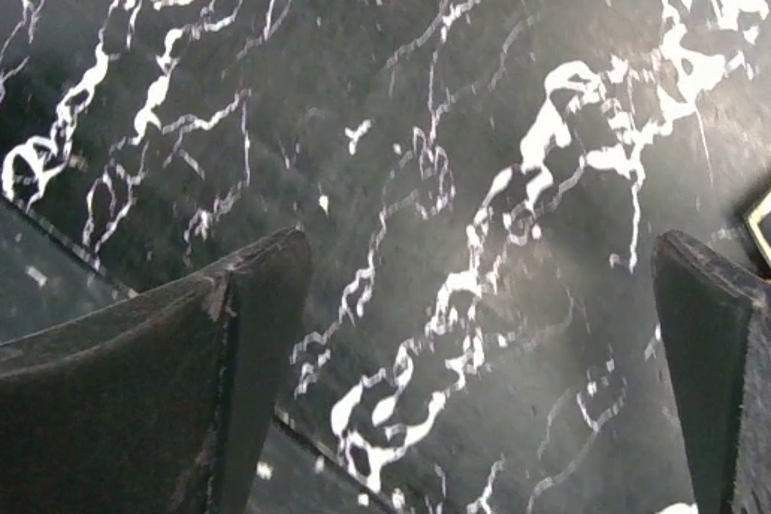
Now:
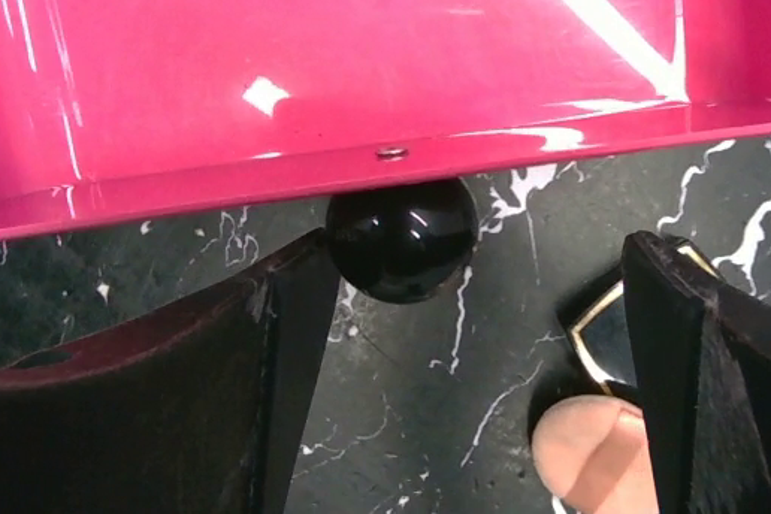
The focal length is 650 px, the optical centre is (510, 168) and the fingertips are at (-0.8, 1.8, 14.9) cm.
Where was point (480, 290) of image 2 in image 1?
[654, 188]
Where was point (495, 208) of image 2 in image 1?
[663, 109]
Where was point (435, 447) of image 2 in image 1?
[619, 339]
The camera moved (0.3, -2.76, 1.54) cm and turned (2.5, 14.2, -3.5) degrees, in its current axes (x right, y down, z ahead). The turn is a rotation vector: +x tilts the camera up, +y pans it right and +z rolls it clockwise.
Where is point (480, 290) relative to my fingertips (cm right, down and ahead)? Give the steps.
Match in image 1: (654, 188)
Lens distortion: small
Without the rotation = (654, 188) rotated by (-2.5, -14.2, 3.5) degrees = (489, 219)
Disparity in y = 219 − 290 = -71 px
Pixels from centre = 219 − 168 = 51 px
Depth = (focal length × move down − pixels from centre × move ahead) ÷ disparity = (650 × (-2.76) − 51 × 1.54) ÷ (-71) = (-1794 − 78.54) ÷ (-71) = -1872.54 ÷ (-71) = 26.4 cm
Right of the camera = (x − centre x) × depth ÷ focal length = (480 − 510) × 26.4 ÷ 650 = -1.2 cm
Down from the camera = (y − centre y) × depth ÷ focal length = (290 − 168) × 26.4 ÷ 650 = 5.0 cm
Offset = (right, down, depth) − fingertips = (-1.2, 5.0, 26.4) − (-0.8, 1.8, 14.9) = (-0.4, 3.2, 11.5) cm
Between the fingers? no
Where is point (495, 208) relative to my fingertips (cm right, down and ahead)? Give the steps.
Match in image 1: (663, 109)
Lens distortion: small
Without the rotation = (663, 109) rotated by (-2.5, -14.2, 3.5) degrees = (501, 143)
Disparity in y = 143 − 208 = -65 px
Pixels from centre = 143 − 168 = -25 px
Depth = (focal length × move down − pixels from centre × move ahead) ÷ disparity = (650 × (-2.76) − (-25) × 1.54) ÷ (-65) = (-1794 − (-38.5)) ÷ (-65) = -1755.5 ÷ (-65) = 27.0 cm
Right of the camera = (x − centre x) × depth ÷ focal length = (495 − 510) × 27.0 ÷ 650 = -0.6 cm
Down from the camera = (y − centre y) × depth ÷ focal length = (208 − 168) × 27.0 ÷ 650 = 1.7 cm
Offset = (right, down, depth) − fingertips = (-0.6, 1.7, 27.0) − (-0.8, 1.8, 14.9) = (0.2, -0.1, 12.1) cm
Between the fingers? no
